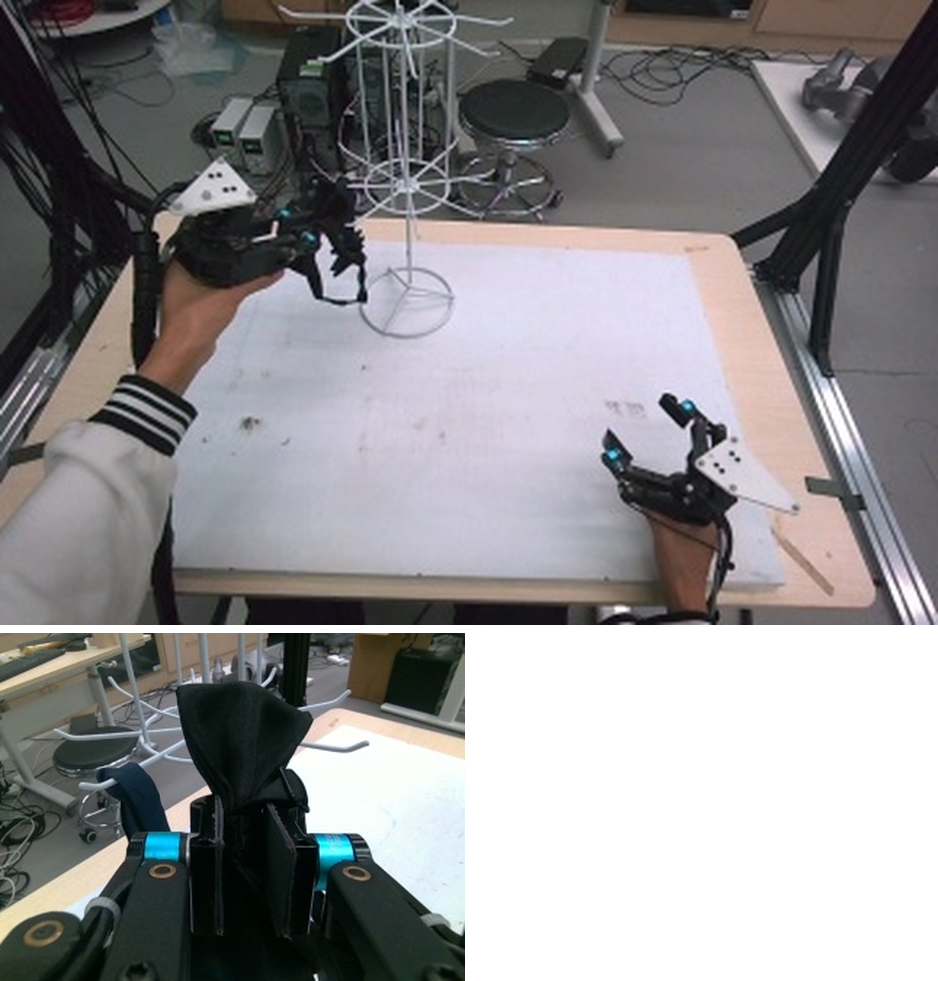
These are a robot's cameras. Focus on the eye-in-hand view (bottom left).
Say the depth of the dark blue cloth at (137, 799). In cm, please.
about 17.2 cm
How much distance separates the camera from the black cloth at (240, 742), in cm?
about 8.4 cm
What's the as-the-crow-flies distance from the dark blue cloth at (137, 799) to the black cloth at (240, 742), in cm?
about 10.5 cm
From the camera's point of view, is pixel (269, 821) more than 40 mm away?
yep
